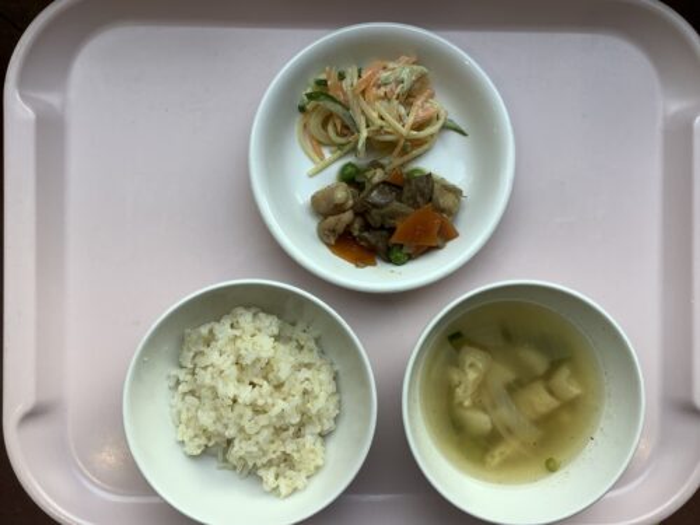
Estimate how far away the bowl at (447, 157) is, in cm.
34.5
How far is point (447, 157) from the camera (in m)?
0.327
